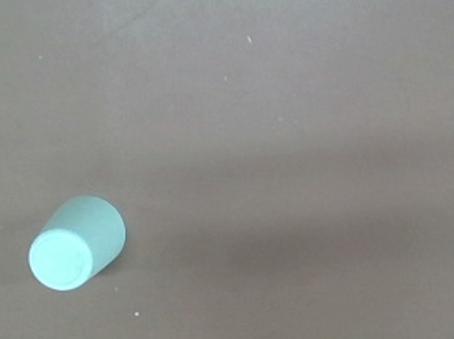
[request] Please check if the light blue cup at pixel (82, 239)'s width goes beyond 5 cm.
[reply] yes
[request] Looking at this picture, how long is the light blue cup at pixel (82, 239)? (in centimeters)
[reply] ~10.2 cm
[request] How far does the camera sit from the light blue cup at pixel (82, 239)? (in centimeters)
[reply] ~51.9 cm
